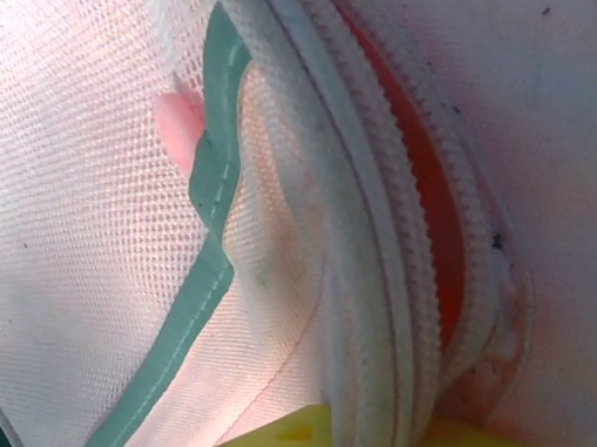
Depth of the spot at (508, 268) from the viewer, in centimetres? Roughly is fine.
Around 8 centimetres.
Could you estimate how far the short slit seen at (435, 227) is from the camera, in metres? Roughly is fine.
Close to 0.07 metres.
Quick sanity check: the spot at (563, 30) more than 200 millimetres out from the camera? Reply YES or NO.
NO
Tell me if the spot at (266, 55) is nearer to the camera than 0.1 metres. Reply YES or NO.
YES
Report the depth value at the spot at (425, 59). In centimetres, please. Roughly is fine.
About 7 centimetres from the camera.
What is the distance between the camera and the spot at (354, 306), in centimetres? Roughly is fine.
Around 7 centimetres.
